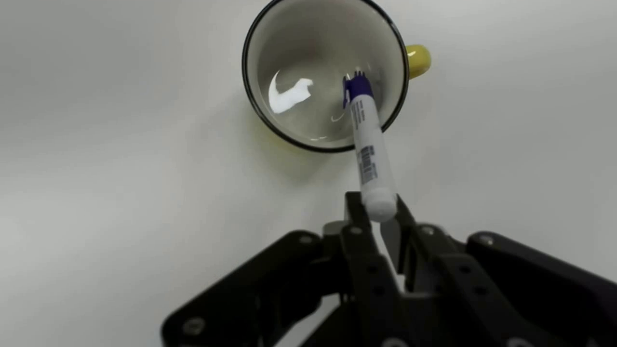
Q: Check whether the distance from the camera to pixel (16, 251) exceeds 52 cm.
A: No.
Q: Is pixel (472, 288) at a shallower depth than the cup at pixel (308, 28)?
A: Yes.
